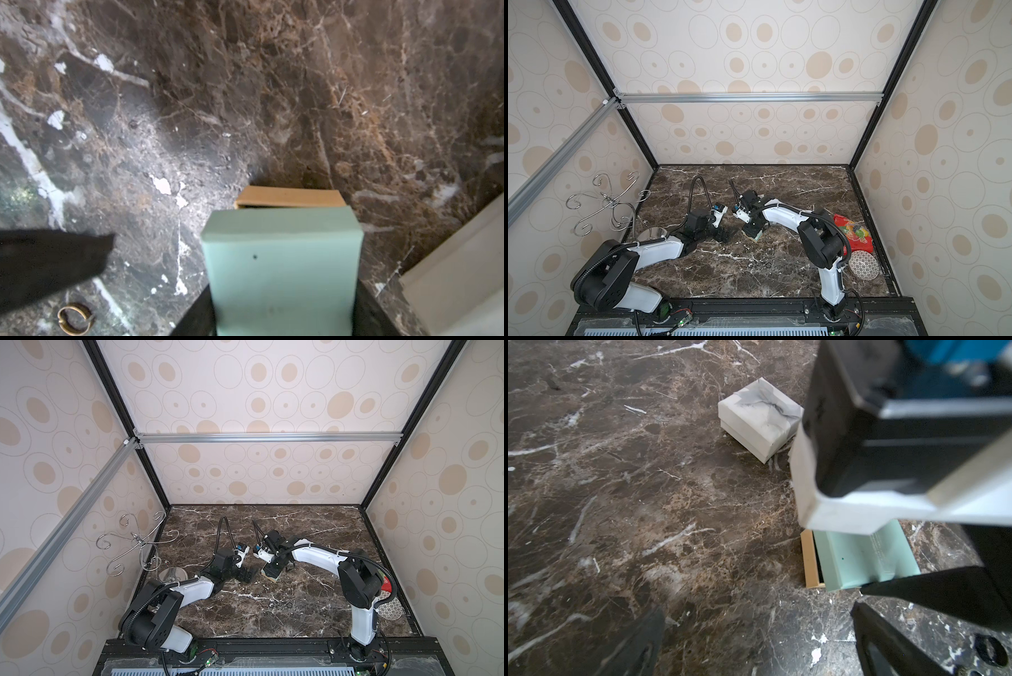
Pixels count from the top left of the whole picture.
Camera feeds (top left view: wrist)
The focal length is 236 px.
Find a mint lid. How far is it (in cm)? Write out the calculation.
Position in the image: (282, 238)
Opposite edges: (210, 290), (355, 287)
Size in the image = √((355 - 210)² + (290 - 287)²) = 145 px
True size ≈ 4.6 cm
Distance from the camera = focal length · true size / size in the image = 236 · 4.6 / 145 = 7.5 cm
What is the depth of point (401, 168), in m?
0.121
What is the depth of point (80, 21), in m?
0.115
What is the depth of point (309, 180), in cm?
12.3
